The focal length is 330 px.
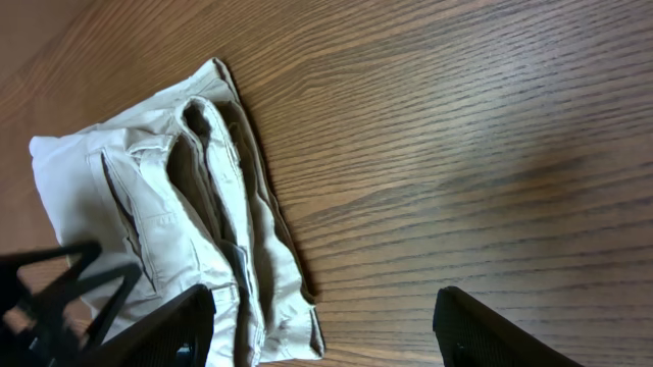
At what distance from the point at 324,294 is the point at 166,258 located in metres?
0.151

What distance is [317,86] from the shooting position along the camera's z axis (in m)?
0.239

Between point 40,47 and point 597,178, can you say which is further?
point 40,47

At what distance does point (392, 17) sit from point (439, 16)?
29 mm

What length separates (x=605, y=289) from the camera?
174mm

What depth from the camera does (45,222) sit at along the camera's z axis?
0.502 m

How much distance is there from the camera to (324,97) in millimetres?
238

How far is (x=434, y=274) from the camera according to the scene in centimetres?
21.8

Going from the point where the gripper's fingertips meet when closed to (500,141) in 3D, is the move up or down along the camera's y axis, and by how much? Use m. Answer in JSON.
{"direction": "up", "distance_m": 0.058}

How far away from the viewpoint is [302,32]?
0.239 metres

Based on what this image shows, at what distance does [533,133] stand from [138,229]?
0.323 m

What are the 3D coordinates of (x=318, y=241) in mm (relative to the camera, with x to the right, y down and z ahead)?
(-4, 46, 259)

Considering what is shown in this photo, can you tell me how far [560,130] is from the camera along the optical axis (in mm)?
173

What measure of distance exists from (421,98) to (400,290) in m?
0.131

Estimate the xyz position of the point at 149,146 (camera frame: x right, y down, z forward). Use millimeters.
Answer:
(-135, -28, 255)

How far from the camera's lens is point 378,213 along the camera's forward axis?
231 millimetres

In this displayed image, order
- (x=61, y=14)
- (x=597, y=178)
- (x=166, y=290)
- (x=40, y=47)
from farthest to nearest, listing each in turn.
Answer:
(x=40, y=47) > (x=61, y=14) > (x=166, y=290) > (x=597, y=178)

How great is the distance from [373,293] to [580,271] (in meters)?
0.125

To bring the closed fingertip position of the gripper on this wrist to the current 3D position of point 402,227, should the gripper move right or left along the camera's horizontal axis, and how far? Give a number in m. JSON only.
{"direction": "right", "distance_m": 0.054}

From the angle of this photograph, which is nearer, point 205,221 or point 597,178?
point 597,178

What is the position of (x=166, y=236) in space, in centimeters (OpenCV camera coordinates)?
(-14.1, 4.9, 29.7)

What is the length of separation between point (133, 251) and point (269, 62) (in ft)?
0.722

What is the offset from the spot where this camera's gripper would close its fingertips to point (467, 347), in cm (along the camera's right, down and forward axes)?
(3.4, 0.3, -1.9)

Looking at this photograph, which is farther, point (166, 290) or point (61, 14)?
point (61, 14)

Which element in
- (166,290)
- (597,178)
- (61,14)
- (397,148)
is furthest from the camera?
(61,14)

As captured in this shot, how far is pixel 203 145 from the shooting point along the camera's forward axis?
266mm

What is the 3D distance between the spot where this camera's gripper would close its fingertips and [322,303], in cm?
18.3
